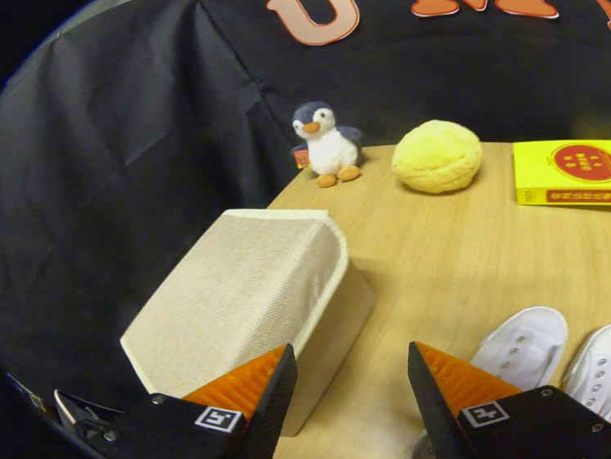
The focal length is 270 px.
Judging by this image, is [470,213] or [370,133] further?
[370,133]

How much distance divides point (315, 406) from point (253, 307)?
0.653 ft

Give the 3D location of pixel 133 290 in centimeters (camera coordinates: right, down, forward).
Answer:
(-56.7, 21.1, 72.2)

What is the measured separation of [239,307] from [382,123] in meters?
0.703

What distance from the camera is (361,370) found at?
0.911 ft

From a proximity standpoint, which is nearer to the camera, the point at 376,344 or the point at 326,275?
the point at 326,275

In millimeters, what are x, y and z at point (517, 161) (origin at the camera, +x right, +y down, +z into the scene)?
(359, -143, 345)

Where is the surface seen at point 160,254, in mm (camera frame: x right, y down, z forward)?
(-476, 84, 784)

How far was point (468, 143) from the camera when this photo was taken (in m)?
0.358

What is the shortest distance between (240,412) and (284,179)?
961 mm

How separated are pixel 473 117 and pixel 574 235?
419 mm

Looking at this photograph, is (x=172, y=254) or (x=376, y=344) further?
(x=172, y=254)

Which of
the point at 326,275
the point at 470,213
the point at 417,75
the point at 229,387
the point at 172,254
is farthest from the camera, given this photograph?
the point at 172,254

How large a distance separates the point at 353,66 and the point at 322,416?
857 millimetres

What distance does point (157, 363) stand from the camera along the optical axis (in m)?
0.192

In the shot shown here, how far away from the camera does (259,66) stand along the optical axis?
30.41 inches

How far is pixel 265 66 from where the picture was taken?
0.760 meters

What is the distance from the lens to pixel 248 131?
86.7 centimetres

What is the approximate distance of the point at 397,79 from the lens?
1.841ft

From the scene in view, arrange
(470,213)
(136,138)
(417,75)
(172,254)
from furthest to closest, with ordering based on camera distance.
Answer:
(172,254), (136,138), (417,75), (470,213)

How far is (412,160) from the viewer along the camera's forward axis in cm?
41.6

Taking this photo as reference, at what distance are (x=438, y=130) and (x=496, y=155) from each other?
16.7 cm

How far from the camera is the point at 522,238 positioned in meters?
0.291
